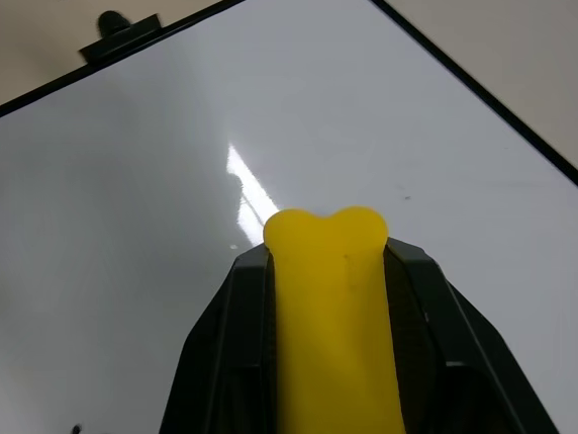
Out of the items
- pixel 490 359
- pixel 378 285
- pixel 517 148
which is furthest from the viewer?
pixel 517 148

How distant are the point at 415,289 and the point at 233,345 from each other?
0.04 meters

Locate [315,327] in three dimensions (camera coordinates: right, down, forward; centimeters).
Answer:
(0.6, 2.4, 8.6)

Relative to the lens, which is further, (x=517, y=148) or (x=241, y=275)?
(x=517, y=148)

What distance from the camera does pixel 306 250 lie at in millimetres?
95

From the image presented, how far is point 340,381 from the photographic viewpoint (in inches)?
3.14

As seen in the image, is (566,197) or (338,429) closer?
(338,429)

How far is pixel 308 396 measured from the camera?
0.08 m

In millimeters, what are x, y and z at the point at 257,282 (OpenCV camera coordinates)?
(-6, 13, 78)

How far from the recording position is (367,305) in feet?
0.29

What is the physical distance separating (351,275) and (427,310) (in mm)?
25

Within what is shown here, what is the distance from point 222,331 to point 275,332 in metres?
0.02

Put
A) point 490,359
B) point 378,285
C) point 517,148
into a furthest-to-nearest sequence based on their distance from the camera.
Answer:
point 517,148 > point 378,285 > point 490,359

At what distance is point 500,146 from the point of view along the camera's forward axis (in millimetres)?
124

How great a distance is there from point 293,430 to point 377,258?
0.136 ft

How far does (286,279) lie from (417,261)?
2.9cm

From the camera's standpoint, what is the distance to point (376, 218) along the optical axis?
0.10m

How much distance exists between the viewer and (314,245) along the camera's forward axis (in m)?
0.10

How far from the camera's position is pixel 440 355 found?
6.2 cm

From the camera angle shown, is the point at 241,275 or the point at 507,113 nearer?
the point at 241,275

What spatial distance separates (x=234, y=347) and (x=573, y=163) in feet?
0.39

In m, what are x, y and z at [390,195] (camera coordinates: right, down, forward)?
(0.030, -0.006, 0.120)

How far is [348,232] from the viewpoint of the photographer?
0.10 m
